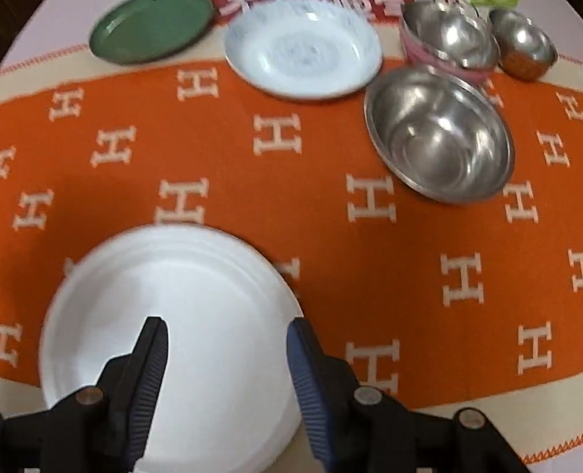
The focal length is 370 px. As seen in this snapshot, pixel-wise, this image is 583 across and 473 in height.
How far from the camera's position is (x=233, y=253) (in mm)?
286

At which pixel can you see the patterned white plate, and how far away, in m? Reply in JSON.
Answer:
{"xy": [302, 52], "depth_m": 0.385}

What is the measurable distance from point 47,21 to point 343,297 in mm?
649

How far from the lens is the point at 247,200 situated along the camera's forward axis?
12.73 inches

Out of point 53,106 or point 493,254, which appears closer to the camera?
point 493,254

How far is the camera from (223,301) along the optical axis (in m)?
0.285

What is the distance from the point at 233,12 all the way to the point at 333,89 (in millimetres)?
206

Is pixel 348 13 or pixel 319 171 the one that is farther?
pixel 348 13

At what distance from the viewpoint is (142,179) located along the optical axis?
12.99 inches

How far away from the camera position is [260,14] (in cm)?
38.8

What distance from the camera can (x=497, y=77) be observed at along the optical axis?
39.4 cm

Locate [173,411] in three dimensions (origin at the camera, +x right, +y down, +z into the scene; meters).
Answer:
(-0.090, 0.141, 0.255)

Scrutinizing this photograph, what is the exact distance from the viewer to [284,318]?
0.881 ft

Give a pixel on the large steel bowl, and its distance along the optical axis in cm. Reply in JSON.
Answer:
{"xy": [438, 132], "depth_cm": 35.0}

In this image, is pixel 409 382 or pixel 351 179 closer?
pixel 409 382

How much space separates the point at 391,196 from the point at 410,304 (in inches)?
3.95

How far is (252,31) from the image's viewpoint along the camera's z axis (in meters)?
0.386

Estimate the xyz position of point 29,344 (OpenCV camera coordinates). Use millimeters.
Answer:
(-244, 106, 267)

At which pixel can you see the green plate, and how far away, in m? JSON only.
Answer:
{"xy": [151, 23], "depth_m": 0.414}

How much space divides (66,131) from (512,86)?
0.571 m
